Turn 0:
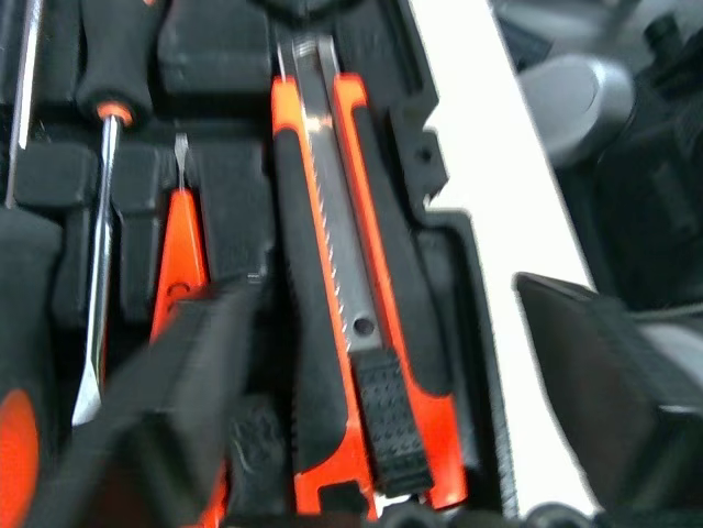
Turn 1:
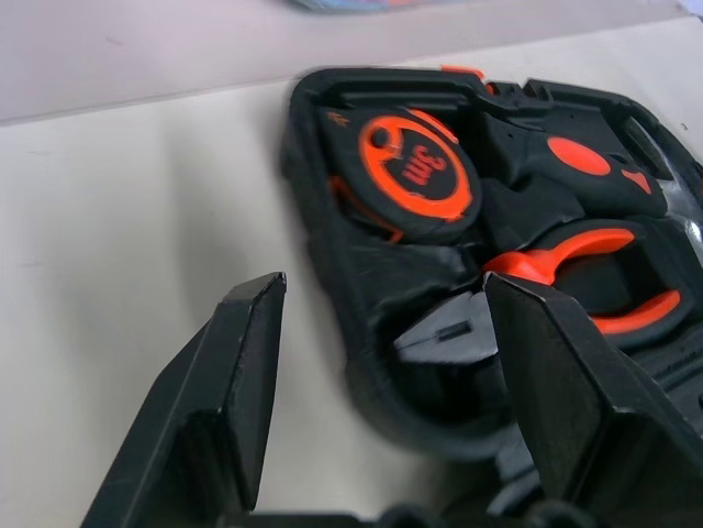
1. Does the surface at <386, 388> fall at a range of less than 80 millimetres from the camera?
no
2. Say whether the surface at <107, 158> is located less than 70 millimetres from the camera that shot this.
no
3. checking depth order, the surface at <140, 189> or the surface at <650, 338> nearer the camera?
the surface at <140, 189>
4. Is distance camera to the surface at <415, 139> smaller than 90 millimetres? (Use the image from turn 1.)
no
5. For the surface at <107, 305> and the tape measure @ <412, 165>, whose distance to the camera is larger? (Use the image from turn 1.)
the tape measure @ <412, 165>
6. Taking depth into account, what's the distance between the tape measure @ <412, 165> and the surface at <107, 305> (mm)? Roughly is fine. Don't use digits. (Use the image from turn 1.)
one hundred four millimetres
